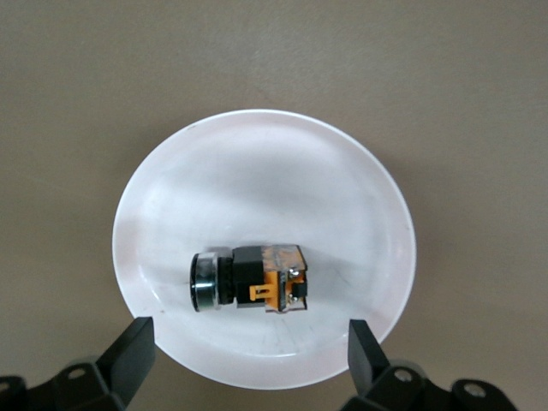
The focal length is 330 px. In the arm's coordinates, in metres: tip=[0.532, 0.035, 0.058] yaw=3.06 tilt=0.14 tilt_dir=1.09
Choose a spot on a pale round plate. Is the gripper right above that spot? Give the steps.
Pale round plate: pixel (246, 177)
Where the gripper would land: (258, 302)
Error right in the image ≈ -0.009 m
Error up in the image ≈ 0.065 m
Image right, in the arm's axes = (cos(yaw), sin(yaw)) = (cos(3.06), sin(3.06)) = (-0.997, 0.082)
Image up, in the arm's axes = (-sin(yaw), cos(yaw)) = (-0.082, -0.997)
Move = error right · image right + error up · image up = -0.009 · (-0.997, 0.082) + 0.065 · (-0.082, -0.997) = (0.004, -0.066) m
Goal = tip + move = (0.532, 0.035) + (0.004, -0.066) = (0.536, -0.031) m
Length of the move = √(0.004² + (-0.066)²) = 0.066 m
Lined up (within 0.02 m)? 0.066 ≥ 0.02, so no
